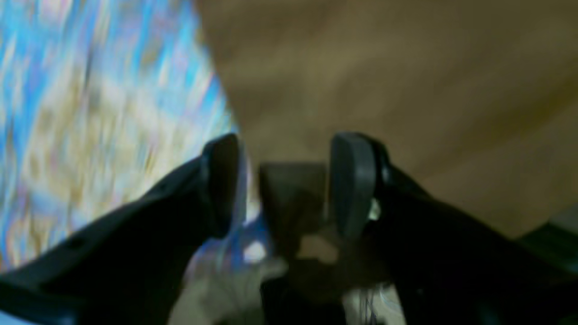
If I'm looking through this camera, how far away is the table cloth at (90,113)?
=> 140 mm
Estimate depth: the spot at pixel (141,178).
=> 143 mm
How far away does the spot at pixel (100,57) sit from the point where this was shot?
=> 135 mm
Camera distance of the spot at pixel (551,161)?
=> 136 mm
Give the depth of the spot at pixel (138,16) relative to the camera.
=> 132 mm
